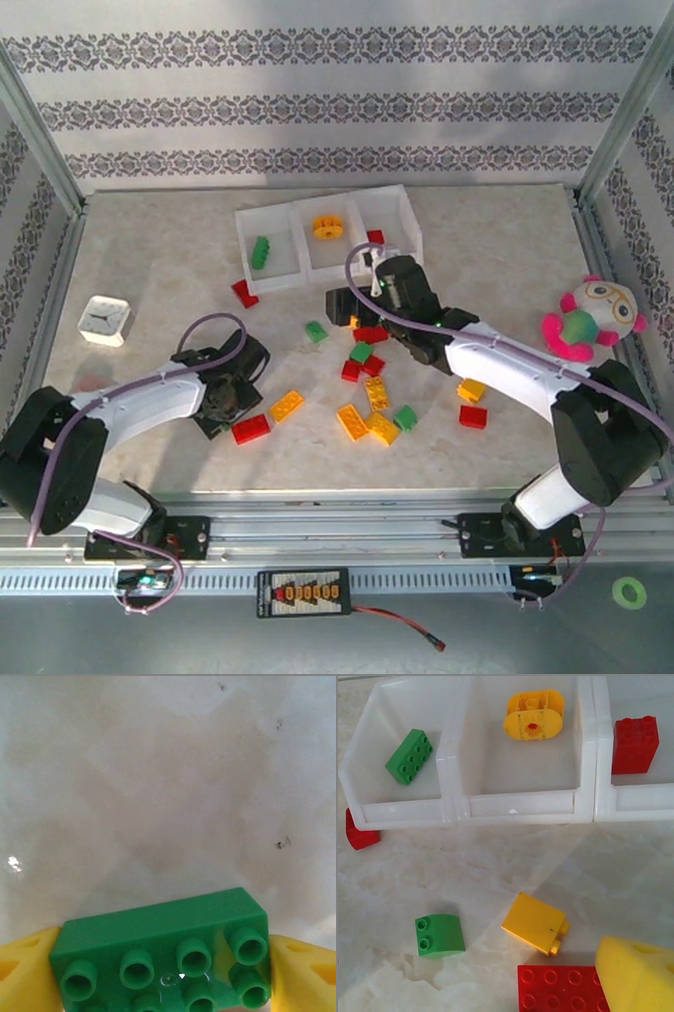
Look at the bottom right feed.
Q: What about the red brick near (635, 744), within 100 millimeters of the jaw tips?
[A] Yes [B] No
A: B
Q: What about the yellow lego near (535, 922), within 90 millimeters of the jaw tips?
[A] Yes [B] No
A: B
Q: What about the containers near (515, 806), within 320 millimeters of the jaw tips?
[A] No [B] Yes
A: B
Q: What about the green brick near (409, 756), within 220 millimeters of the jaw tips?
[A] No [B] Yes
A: A
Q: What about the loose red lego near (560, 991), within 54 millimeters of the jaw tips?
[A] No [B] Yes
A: A
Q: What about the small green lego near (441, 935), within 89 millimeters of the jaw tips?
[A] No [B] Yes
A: A
